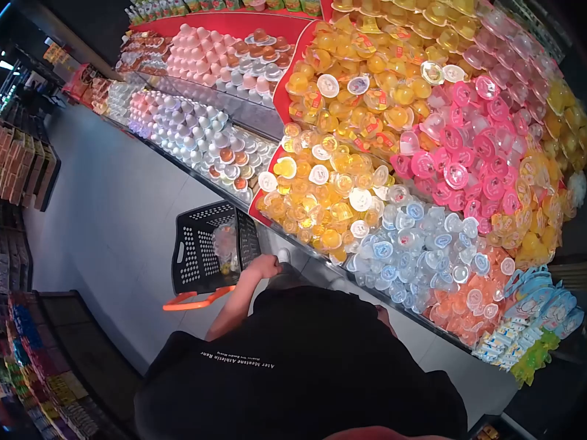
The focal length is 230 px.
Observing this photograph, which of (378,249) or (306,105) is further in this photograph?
(378,249)

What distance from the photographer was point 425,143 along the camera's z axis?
1.345ft

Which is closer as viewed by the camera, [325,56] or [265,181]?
[325,56]

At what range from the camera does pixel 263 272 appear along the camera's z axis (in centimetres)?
58.3

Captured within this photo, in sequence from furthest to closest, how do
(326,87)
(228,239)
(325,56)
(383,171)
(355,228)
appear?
(228,239)
(355,228)
(383,171)
(326,87)
(325,56)

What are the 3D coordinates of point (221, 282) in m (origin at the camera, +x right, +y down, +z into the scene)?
(-0.490, 0.433, 1.453)

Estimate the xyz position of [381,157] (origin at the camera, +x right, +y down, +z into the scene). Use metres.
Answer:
(0.204, -0.143, 0.477)

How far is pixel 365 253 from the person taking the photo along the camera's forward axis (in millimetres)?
570

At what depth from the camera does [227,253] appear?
1.453 m

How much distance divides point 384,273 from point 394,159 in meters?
0.295

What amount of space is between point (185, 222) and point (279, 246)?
0.706 metres

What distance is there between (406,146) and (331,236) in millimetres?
294

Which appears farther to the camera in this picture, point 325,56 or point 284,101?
point 284,101

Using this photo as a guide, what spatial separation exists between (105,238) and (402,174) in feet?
7.229

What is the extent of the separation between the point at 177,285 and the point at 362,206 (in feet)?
3.091

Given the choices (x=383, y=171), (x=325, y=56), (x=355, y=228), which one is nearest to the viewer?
(x=325, y=56)

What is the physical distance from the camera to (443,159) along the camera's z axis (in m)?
0.393

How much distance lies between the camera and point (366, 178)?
1.647 ft

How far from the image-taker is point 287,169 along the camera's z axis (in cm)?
57.0

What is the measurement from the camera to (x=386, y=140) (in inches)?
16.97

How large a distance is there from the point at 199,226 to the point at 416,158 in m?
1.303

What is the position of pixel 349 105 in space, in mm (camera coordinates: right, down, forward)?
(127, -252, 442)

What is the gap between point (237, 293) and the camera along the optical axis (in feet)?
1.703
